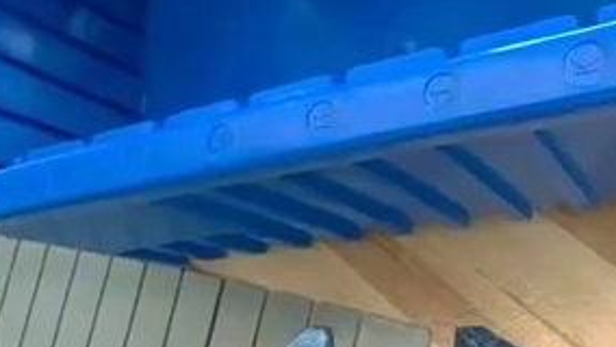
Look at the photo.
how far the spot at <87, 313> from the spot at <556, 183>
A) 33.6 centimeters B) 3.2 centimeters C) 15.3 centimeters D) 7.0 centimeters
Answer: A
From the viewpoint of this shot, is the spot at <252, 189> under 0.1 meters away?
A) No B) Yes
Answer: A
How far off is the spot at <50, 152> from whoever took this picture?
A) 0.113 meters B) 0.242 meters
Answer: B
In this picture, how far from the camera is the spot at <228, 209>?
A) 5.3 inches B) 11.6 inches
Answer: B
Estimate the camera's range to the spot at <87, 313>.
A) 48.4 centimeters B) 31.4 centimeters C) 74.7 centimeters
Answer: A
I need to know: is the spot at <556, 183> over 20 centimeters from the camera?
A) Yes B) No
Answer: A
